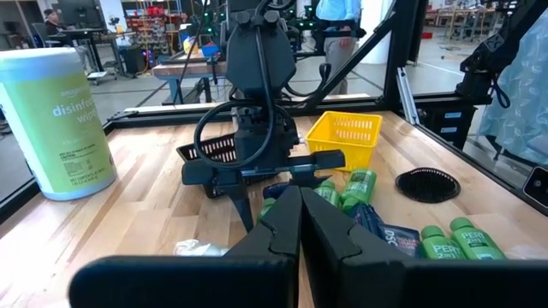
Input: If a flash went off at the camera, which object would its light reach first, the green bottle at (478, 246) or the black disc at (429, 186)?
Output: the green bottle
Input: If the photo were a map with north at the top, would the green bottle at (478, 246) be south of the black disc at (429, 186)?
Output: yes
